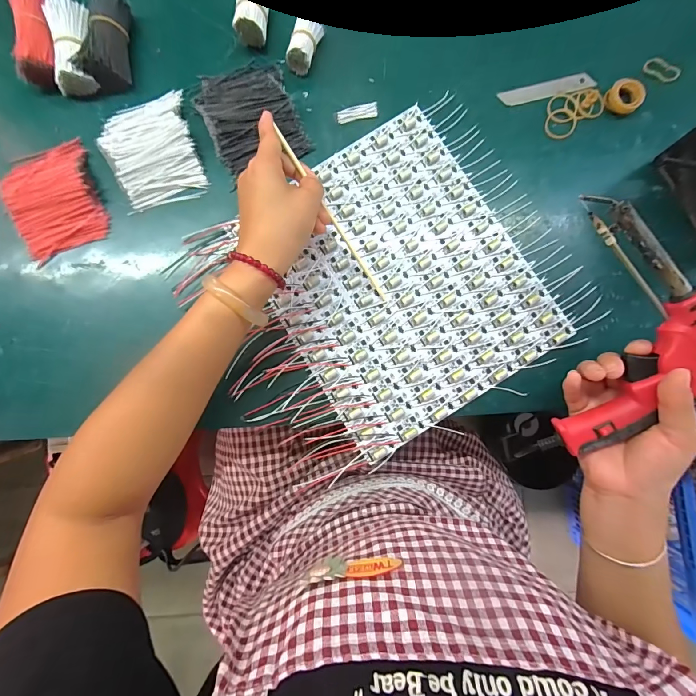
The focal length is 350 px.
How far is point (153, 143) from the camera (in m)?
0.36
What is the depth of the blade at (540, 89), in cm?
37.3
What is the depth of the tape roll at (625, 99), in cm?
36.4
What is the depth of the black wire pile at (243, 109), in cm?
37.6
